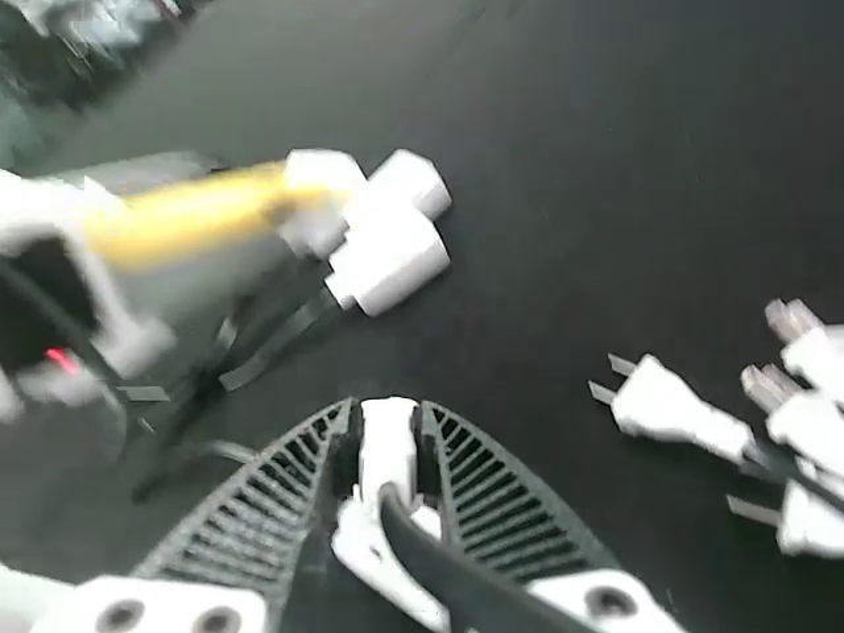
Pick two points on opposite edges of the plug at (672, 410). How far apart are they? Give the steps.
Real size ~ 2.1 cm
Edge pixels: (652, 438), (690, 388)
Size in pixels = sqrt((690 - 652)**2 + (438 - 388)**2) = 63 px
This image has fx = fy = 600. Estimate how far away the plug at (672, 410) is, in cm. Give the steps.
Distance from the camera = focal length * real size / size in pixels = 600 * 2.1 / 63 = 20.0 cm
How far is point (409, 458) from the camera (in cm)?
11.7
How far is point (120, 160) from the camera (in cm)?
46.0
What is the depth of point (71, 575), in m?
0.265
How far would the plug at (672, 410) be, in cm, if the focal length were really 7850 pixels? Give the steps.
Distance from the camera = focal length * real size / size in pixels = 7850 * 2.1 / 63 = 261.7 cm
